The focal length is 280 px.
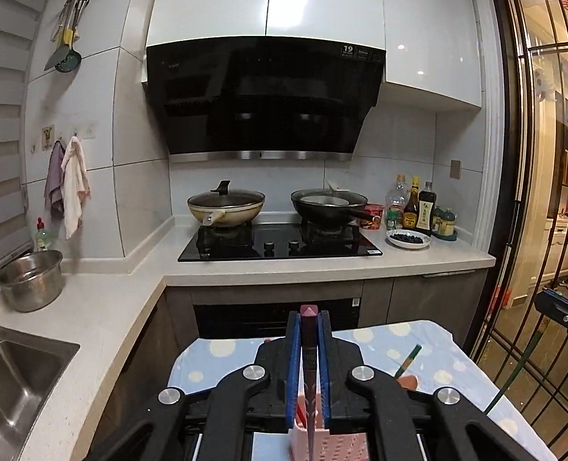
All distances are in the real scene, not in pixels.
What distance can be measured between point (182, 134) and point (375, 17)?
3.156 feet

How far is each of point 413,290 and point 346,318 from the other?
11.10 inches

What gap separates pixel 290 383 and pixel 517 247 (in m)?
1.25

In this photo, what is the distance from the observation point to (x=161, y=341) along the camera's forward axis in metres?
0.77

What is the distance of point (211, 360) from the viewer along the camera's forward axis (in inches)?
21.44

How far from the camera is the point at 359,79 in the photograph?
90.9 centimetres

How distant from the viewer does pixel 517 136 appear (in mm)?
828

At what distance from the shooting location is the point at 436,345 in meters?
0.57

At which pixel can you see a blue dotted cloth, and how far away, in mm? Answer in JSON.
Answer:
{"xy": [443, 359], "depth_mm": 523}

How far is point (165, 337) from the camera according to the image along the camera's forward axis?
81.8cm

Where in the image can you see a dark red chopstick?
[308, 373]

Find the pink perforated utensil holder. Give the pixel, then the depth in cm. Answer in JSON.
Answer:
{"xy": [331, 452], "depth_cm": 27.7}

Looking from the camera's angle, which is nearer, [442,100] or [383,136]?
[442,100]

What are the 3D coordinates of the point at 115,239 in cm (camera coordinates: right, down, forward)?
(-55.7, 2.3, 79.3)

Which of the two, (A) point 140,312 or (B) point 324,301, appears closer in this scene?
(A) point 140,312

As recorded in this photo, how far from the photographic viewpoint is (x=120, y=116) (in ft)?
2.40

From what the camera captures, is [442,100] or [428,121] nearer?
[442,100]

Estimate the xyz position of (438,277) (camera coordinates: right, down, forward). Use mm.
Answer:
(596, 179, 945)

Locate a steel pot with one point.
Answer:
[31,279]

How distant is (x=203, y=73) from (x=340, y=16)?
55.5 centimetres

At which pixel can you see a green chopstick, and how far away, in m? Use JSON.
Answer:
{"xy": [409, 357], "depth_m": 0.302}

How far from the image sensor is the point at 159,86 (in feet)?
2.85
